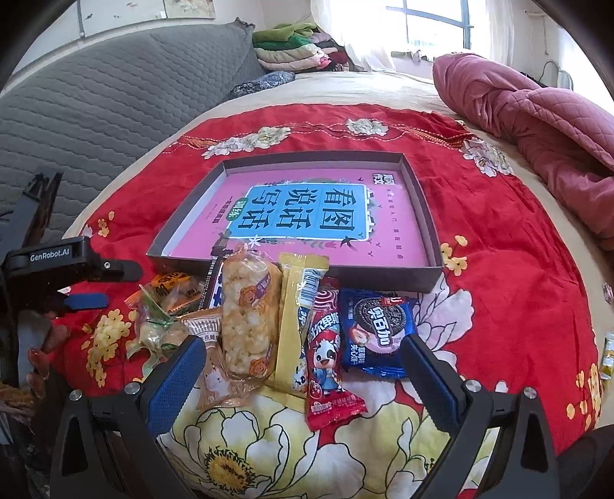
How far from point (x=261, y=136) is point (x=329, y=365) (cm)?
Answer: Around 50.0 cm, point to point.
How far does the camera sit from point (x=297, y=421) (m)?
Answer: About 0.137 m from the camera.
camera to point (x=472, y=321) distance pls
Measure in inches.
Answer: I'd say 6.2 in.
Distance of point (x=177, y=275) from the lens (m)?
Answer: About 0.214 m from the camera.
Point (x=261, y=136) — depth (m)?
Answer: The depth is 0.470 m.
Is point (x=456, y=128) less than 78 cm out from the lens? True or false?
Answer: True.
